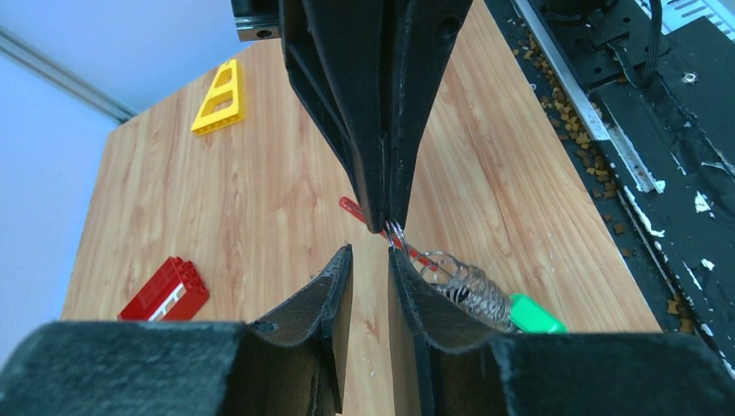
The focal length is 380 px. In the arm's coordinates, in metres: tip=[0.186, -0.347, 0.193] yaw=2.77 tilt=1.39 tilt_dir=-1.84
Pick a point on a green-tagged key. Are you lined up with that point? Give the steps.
Green-tagged key: pixel (534, 321)
Where the gripper would land if it went straight down: (481, 328)
Gap right in the image ≈ 0.041 m
Gap up in the image ≈ 0.000 m
Image right, in the arm's axes = (cos(yaw), sin(yaw)) = (cos(2.77), sin(2.77)) = (-0.932, 0.363)
Image up, in the arm's axes = (-sin(yaw), cos(yaw)) = (-0.363, -0.932)
Move = gap right * image right + gap up * image up = 0.041 * (-0.932, 0.363) + 0.000 * (-0.363, -0.932) = (-0.038, 0.015) m
New position = tip + move = (0.186, -0.347) + (-0.038, 0.015) = (0.148, -0.332) m
Length of the move = sqrt((-0.038)^2 + 0.015^2) = 0.041 m
Lined up (within 0.02 m)? 0.041 >= 0.02, so no
